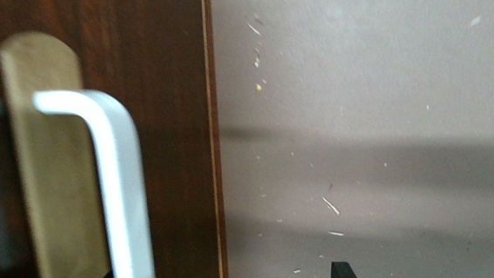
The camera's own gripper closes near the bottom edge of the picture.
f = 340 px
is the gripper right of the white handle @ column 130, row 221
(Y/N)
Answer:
Y.
